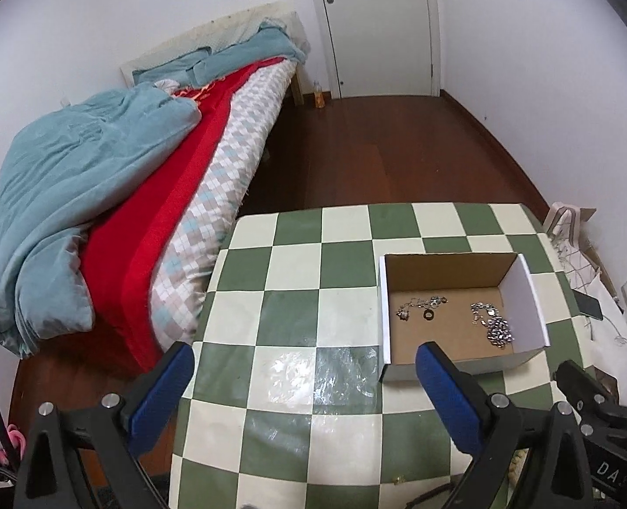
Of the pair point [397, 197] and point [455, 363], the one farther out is point [397, 197].
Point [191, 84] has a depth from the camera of 1.4 metres.
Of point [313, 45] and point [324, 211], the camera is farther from point [313, 45].
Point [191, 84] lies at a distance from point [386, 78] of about 1.5 metres.
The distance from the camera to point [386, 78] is 1.8 metres.
